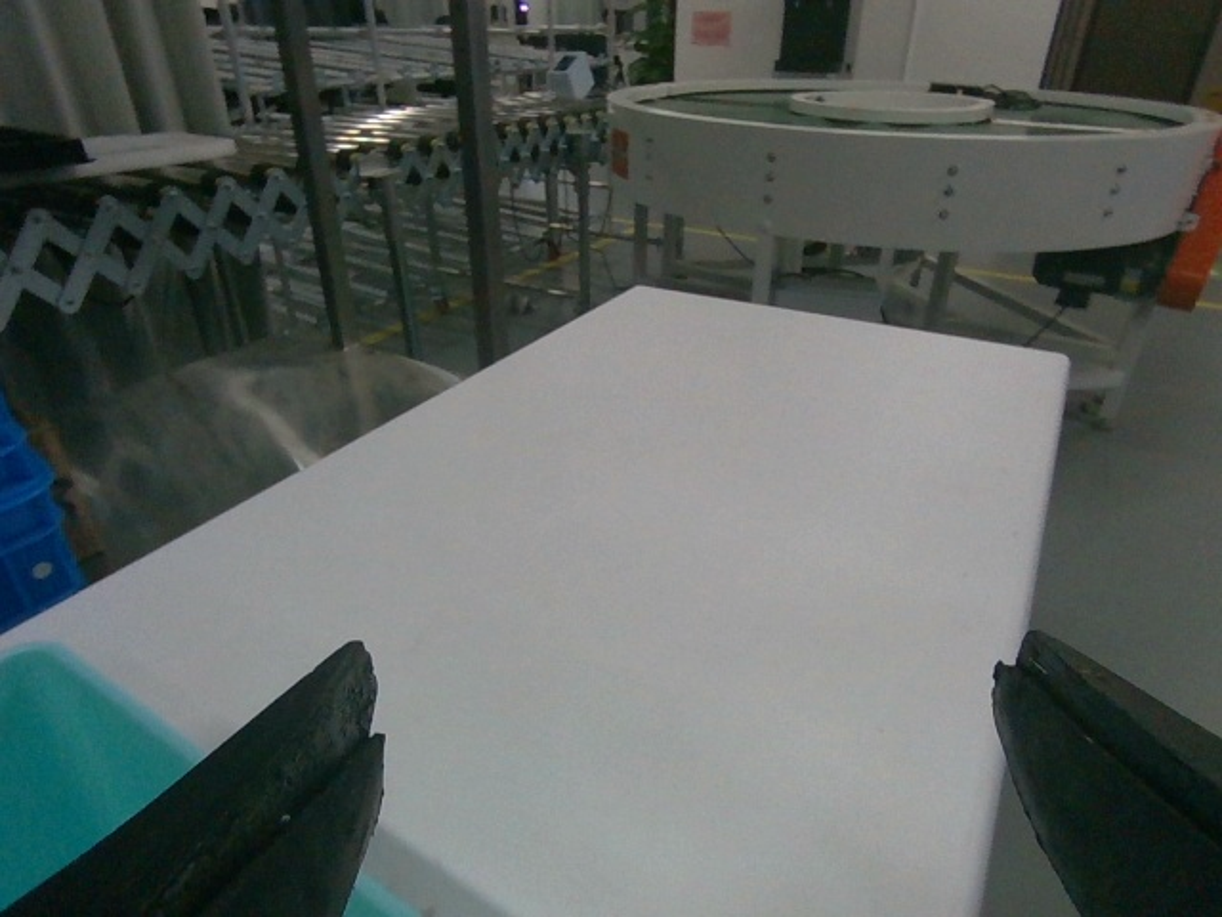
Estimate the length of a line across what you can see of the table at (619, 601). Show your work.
True span ≈ 55.6 cm
Opposite edges: (69, 601), (1030, 601)
Span in pixels = 1030 - 69 = 961 px
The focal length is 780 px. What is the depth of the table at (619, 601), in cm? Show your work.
Depth = focal length * true span / span in pixels = 780 * 55.6 / 961 = 45.1 cm
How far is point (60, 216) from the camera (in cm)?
127.8
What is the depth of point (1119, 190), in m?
1.674
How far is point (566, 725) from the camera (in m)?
0.369
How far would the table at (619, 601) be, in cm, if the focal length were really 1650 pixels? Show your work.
Depth = focal length * true span / span in pixels = 1650 * 55.6 / 961 = 95.5 cm
